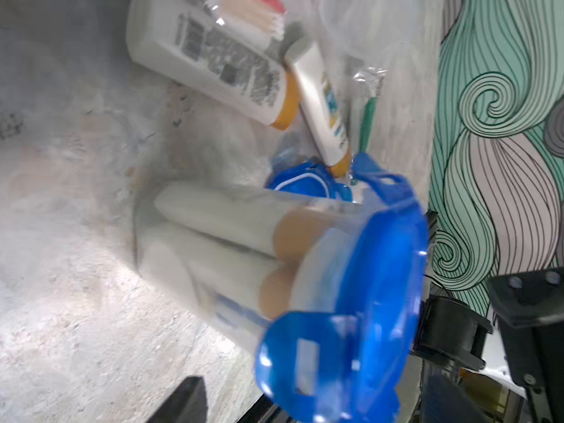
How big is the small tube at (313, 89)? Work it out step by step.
Physical span ≈ 12.2 cm
Endpoints: (297, 40), (342, 175)
Span in pixels = √((342 − 297)² + (175 − 40)²) = 142 px
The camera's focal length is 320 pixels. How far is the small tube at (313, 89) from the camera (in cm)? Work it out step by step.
Distance from the camera = focal length × physical span ÷ span in pixels = 320 × 12.2 ÷ 142 = 27.5 cm
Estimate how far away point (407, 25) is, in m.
0.43
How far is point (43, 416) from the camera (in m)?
0.16
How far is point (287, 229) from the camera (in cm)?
12.6
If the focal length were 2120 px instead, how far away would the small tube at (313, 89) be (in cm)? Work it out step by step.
Distance from the camera = focal length × physical span ÷ span in pixels = 2120 × 12.2 ÷ 142 = 182.1 cm
